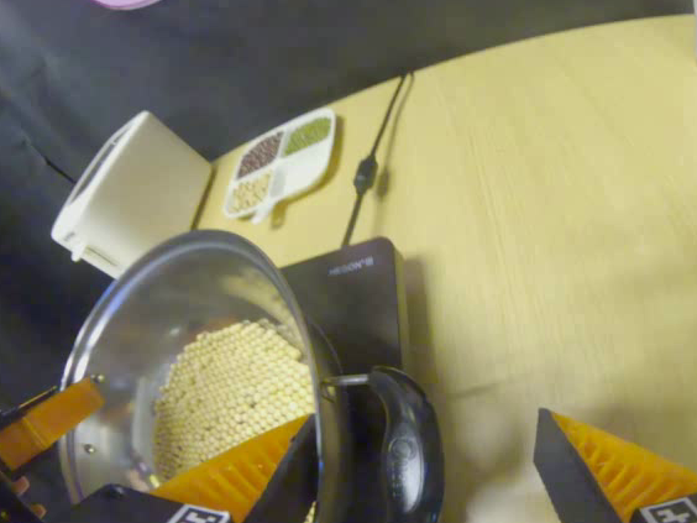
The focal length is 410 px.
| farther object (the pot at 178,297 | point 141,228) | point 141,228 |
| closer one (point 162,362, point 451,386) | point 451,386 |
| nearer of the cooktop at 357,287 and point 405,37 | the cooktop at 357,287 |
